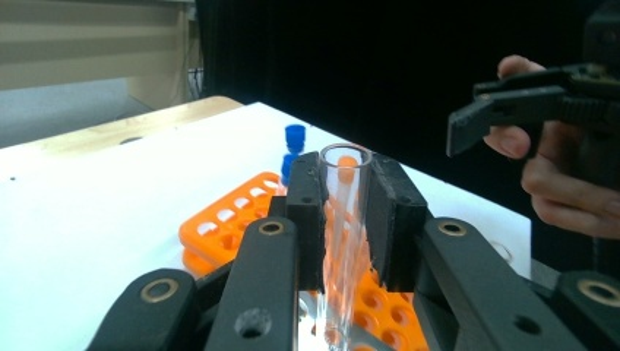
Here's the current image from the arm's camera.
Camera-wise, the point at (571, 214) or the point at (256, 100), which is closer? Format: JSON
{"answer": "point at (571, 214)"}
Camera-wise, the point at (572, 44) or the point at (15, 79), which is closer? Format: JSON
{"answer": "point at (572, 44)"}
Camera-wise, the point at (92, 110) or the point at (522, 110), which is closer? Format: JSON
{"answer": "point at (522, 110)"}
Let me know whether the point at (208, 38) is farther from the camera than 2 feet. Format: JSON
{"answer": true}
